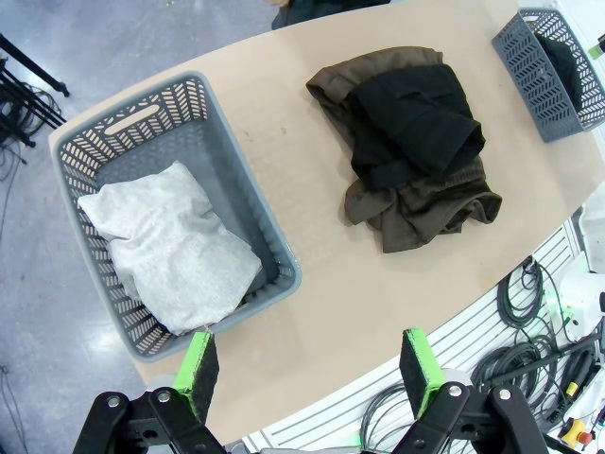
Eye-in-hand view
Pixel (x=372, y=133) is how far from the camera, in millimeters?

474 millimeters

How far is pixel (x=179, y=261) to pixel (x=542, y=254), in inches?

34.5 inches

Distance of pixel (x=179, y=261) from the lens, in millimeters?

372 millimeters

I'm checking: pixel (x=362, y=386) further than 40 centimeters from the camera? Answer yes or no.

yes

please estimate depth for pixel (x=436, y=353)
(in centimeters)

68.7 centimeters

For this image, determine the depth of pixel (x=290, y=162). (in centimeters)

52.5 centimeters

